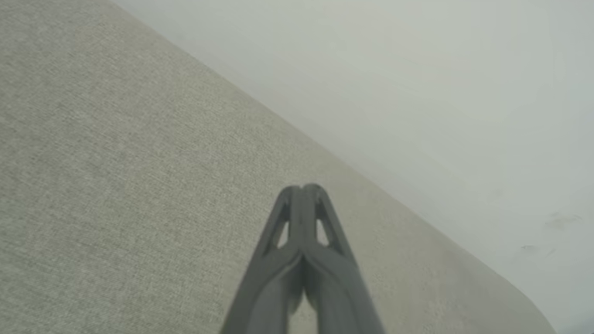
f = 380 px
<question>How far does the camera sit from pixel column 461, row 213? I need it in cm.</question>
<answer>77.2</answer>
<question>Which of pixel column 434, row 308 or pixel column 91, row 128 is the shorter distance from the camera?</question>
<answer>pixel column 91, row 128</answer>
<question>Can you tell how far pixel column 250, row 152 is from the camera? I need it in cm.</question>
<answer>33.6</answer>
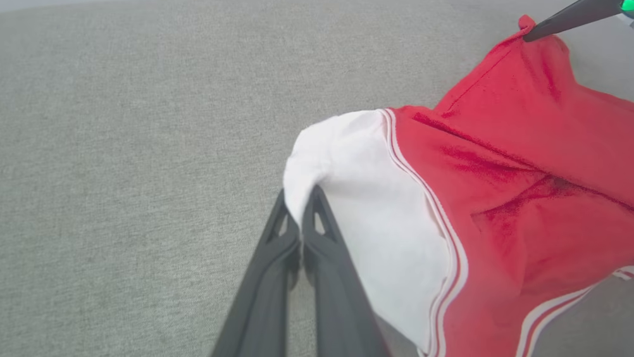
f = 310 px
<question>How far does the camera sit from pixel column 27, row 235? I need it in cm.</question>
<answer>20.4</answer>
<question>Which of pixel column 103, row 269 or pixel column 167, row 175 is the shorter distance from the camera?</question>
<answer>pixel column 103, row 269</answer>
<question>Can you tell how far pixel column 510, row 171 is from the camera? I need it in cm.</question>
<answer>25.0</answer>
